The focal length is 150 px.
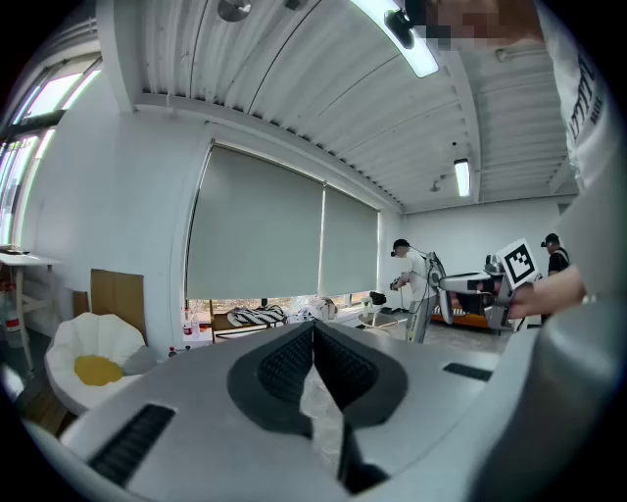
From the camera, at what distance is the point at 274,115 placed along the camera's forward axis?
137.8 centimetres

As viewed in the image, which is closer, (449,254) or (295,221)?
(295,221)

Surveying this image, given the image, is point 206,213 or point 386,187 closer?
point 206,213

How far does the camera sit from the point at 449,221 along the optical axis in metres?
2.90

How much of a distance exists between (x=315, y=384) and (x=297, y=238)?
1.80 metres

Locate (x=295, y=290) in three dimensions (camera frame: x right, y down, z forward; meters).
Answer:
(-0.244, 0.569, 2.007)

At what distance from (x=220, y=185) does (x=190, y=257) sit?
2.834 ft

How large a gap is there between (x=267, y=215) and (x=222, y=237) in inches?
24.09

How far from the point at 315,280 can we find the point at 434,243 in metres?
3.26

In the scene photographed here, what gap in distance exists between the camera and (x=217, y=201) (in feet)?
4.78

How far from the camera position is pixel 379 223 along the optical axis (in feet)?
11.03

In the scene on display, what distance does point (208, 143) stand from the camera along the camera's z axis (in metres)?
1.24

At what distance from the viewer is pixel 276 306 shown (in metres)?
1.43

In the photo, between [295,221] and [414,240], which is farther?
[414,240]

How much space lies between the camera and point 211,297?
4.544 ft

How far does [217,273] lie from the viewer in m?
1.44

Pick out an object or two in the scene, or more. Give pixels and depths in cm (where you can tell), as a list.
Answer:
- person (408, 271)
- blinds (285, 230): 194.8 cm

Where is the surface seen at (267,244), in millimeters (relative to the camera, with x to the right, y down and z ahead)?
(-561, -64, 1800)
